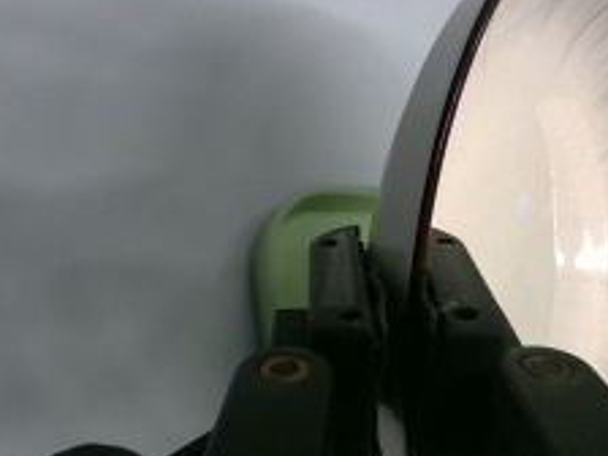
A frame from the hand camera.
[request] How far does the camera sit from the plate at 565,204, in cm? Roughly is fine.
[reply] 19 cm
[request] How far does the camera sit from the point at 39,449, in cm? Roughly is fine.
[reply] 16 cm
[request] How far does the camera sit from the point at 196,39, in cm? Roughly is fine.
[reply] 23 cm
[request] How far does the camera sit from the point at 99,375, in cm? Roughly is fine.
[reply] 17 cm
